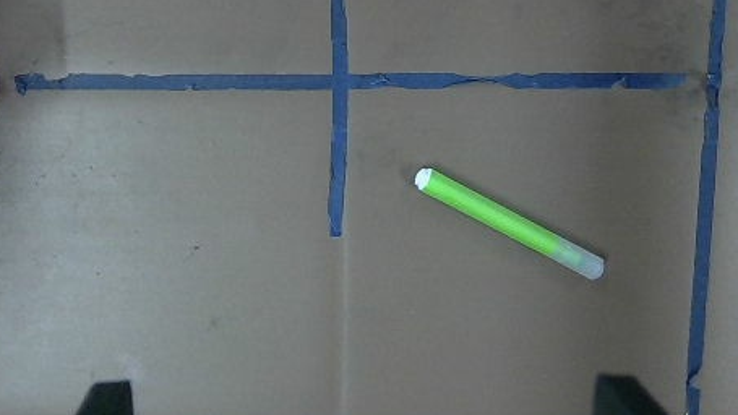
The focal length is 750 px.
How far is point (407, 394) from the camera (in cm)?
50.3
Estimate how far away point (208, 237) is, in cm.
49.4
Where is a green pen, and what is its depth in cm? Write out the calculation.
Position in the image: (435, 183)
Edge pixels: (418, 175), (603, 272)
Apparent size = √((603 − 418)² + (272 − 175)²) = 209 px
Actual size ≈ 13.5 cm
Depth = focal length × actual size ÷ apparent size = 750 × 13.5 ÷ 209 = 48.4 cm
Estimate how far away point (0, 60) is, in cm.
48.3
